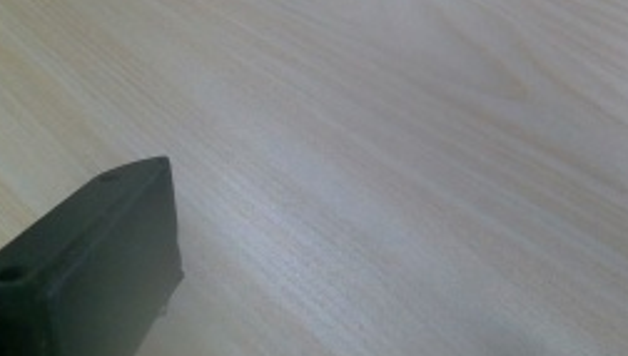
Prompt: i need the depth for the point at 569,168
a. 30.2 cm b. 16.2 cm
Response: b.

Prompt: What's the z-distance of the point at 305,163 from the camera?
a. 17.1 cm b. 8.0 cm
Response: a.

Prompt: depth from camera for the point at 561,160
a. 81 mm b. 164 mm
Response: b.

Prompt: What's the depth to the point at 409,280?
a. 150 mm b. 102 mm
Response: a.

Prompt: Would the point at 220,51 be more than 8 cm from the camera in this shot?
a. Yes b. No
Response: a.

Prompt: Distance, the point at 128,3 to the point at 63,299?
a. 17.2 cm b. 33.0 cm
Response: a.

